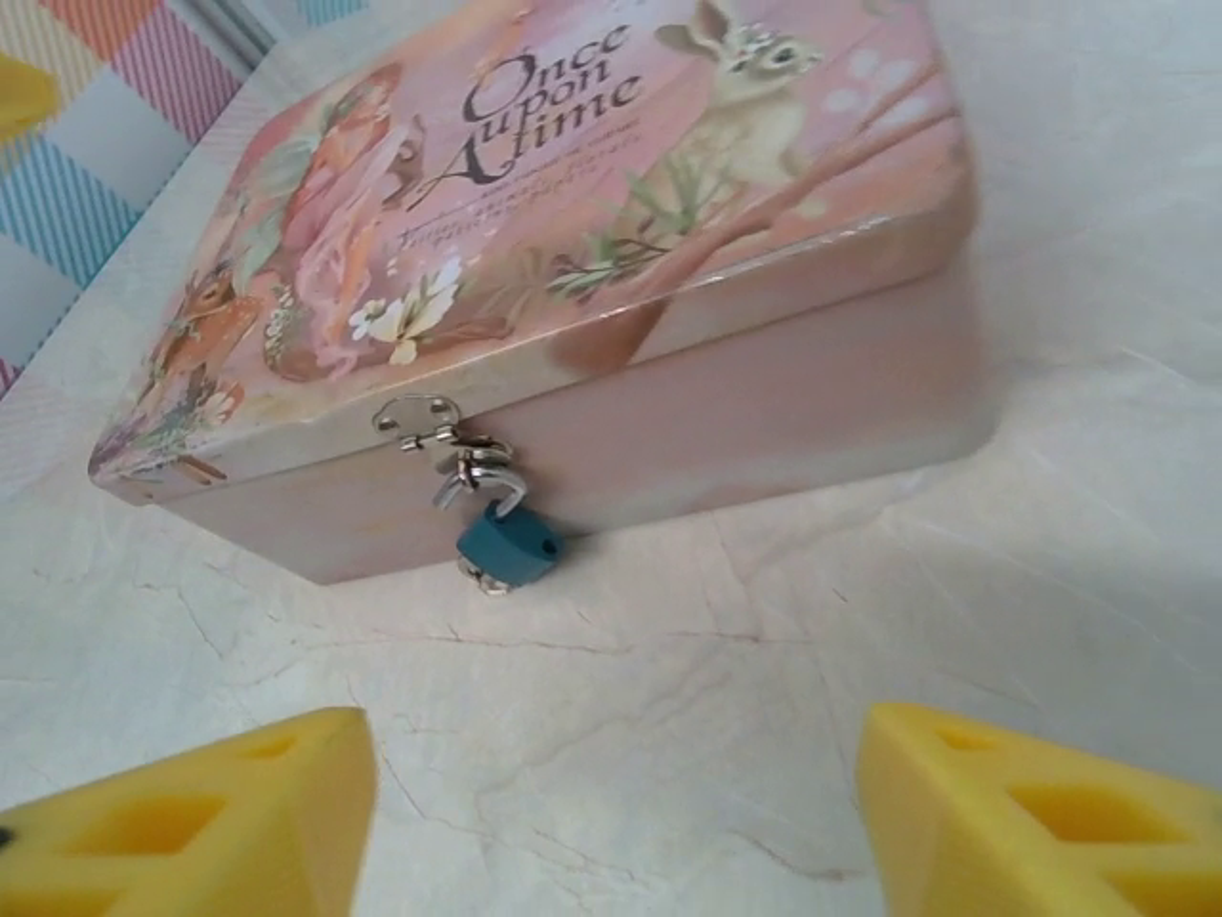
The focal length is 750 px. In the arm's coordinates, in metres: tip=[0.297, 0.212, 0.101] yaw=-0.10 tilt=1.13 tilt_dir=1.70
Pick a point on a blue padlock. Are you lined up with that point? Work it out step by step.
Blue padlock: pixel (508, 545)
Where the gripper would land if lowered vertically: (807, 847)
Gap right in the picture ≈ -0.062 m
Gap up in the picture ≈ 0.075 m
Picture right, in the arm's axes = (cos(yaw), sin(yaw)) = (cos(-0.10), sin(-0.10)) = (0.995, -0.100)
Picture up, in the arm's axes = (-sin(yaw), cos(yaw)) = (0.100, 0.995)
Move = gap right · picture right + gap up · picture up = -0.062 · (0.995, -0.100) + 0.075 · (0.100, 0.995) = (-0.054, 0.081) m
Goal = tip + move = (0.297, 0.212) + (-0.054, 0.081) = (0.243, 0.293) m
Distance to move = √((-0.054)² + 0.081²) = 0.097 m
Lined up (within 0.02 m)? 0.097 ≥ 0.02, so no
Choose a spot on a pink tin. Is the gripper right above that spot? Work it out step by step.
Pink tin: pixel (764, 402)
Where the gripper would land if lowered vertically: (807, 847)
Gap right in the picture ≈ 0.017 m, ignoring height (the point only appears left of the landing spot because of the viewpoint)
Gap up in the picture ≈ 0.080 m
Picture right, in the arm's axes = (cos(yaw), sin(yaw)) = (cos(-0.10), sin(-0.10)) = (0.995, -0.100)
Picture up, in the arm's axes = (-sin(yaw), cos(yaw)) = (0.100, 0.995)
Move = gap right · picture right + gap up · picture up = 0.017 · (0.995, -0.100) + 0.080 · (0.100, 0.995) = (0.025, 0.078) m
Goal = tip + move = (0.297, 0.212) + (0.025, 0.078) = (0.322, 0.290) m
Distance to move = √(0.025² + 0.078²) = 0.082 m
Lined up (within 0.02 m)? 0.082 ≥ 0.02, so no
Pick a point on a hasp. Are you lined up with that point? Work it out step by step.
Hasp: pixel (430, 425)
Where the gripper would land if lowered vertically: (807, 847)
Gap right in the picture ≈ -0.053 m
Gap up in the picture ≈ 0.082 m
Picture right, in the arm's axes = (cos(yaw), sin(yaw)) = (cos(-0.10), sin(-0.10)) = (0.995, -0.100)
Picture up, in the arm's axes = (-sin(yaw), cos(yaw)) = (0.100, 0.995)
Move = gap right · picture right + gap up · picture up = -0.053 · (0.995, -0.100) + 0.082 · (0.100, 0.995) = (-0.045, 0.087) m
Goal = tip + move = (0.297, 0.212) + (-0.045, 0.087) = (0.252, 0.299) m
Distance to move = √((-0.045)² + 0.087²) = 0.098 m
Lined up (within 0.02 m)? 0.098 ≥ 0.02, so no
